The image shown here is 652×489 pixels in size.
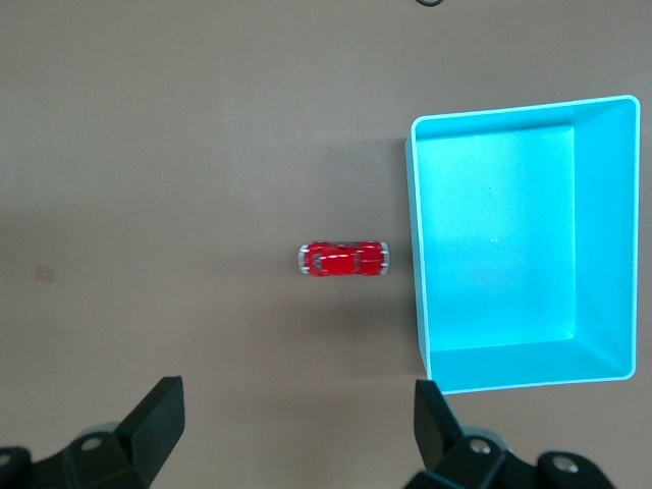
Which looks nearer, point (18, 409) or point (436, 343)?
point (436, 343)

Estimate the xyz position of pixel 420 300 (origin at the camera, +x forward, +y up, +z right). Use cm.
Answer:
(48.6, -6.6, 11.3)

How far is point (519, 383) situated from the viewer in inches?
18.01

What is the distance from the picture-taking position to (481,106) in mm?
514

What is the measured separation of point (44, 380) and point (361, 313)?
48.5 centimetres

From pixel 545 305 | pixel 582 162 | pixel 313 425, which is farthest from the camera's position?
pixel 313 425

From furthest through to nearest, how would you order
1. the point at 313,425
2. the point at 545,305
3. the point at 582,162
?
the point at 313,425, the point at 545,305, the point at 582,162

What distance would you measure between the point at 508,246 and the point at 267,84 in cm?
39.0

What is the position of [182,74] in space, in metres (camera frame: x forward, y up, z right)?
(0.519, 0.227, -0.193)

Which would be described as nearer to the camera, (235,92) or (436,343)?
(235,92)

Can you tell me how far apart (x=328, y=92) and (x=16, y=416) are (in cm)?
66.5

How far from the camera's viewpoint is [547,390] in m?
0.564

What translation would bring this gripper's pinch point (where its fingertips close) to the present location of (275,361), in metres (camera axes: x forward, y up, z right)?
(0.406, -0.107, -0.066)

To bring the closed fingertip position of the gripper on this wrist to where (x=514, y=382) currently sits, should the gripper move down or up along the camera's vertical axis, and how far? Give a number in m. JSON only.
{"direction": "down", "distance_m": 0.101}

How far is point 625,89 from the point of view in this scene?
19.90 inches

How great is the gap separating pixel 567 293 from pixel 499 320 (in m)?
0.100

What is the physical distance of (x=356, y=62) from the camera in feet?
1.677

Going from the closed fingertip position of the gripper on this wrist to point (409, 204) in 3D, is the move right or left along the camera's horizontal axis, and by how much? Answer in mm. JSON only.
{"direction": "right", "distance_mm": 119}

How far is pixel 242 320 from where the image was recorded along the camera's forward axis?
563 mm

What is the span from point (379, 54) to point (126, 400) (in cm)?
61.0

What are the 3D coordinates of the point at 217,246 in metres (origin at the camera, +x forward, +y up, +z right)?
(0.549, 0.000, -0.155)

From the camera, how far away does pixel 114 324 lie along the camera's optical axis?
22.42 inches

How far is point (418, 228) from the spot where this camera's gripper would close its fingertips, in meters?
0.315

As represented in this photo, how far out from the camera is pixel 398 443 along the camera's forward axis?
58.2cm

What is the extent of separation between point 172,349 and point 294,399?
7.59 inches

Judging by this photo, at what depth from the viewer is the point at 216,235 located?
54.7 centimetres

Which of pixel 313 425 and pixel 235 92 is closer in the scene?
pixel 235 92
